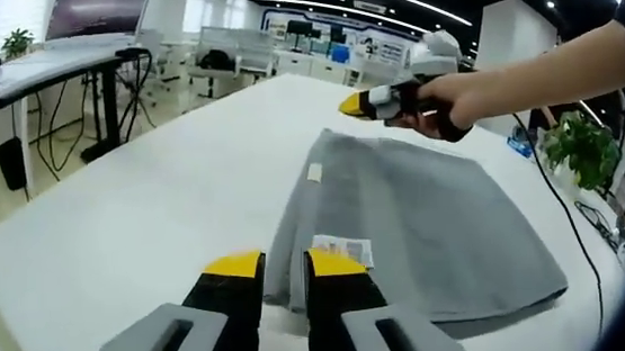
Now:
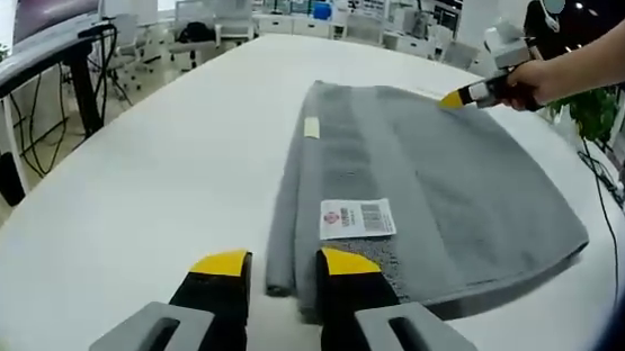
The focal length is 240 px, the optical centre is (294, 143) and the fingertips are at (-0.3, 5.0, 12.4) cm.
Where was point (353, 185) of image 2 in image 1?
[343, 225]
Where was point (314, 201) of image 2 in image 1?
[308, 235]
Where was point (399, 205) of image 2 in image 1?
[379, 245]
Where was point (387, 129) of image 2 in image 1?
[382, 178]
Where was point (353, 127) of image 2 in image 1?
[351, 175]
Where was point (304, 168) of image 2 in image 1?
[303, 206]
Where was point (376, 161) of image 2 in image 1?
[367, 206]
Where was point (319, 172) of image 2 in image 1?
[315, 211]
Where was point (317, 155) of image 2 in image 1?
[316, 197]
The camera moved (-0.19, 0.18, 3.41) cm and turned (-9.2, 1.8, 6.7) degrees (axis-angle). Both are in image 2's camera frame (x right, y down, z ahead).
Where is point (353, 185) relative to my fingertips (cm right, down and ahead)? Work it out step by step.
In image 1: (343, 225)
Lens distortion: too large to triangulate
Depth by eye ≈ 17.5 cm
Right of the camera ≈ 4.4 cm
Down from the camera ≈ 3.2 cm
Offset = (right, down, depth) − fingertips = (4.4, 3.2, 17.5) − (-0.3, 5.0, 12.4) = (4.7, -1.8, 5.1) cm
Between the fingers? no
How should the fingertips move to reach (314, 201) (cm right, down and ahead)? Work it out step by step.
In image 1: (308, 235)
Lens distortion: too large to triangulate
Depth by eye ≈ 15.7 cm
Right of the camera ≈ 1.4 cm
Down from the camera ≈ 4.0 cm
Offset = (right, down, depth) − fingertips = (1.4, 4.0, 15.7) − (-0.3, 5.0, 12.4) = (1.7, -1.0, 3.3) cm
Between the fingers? no
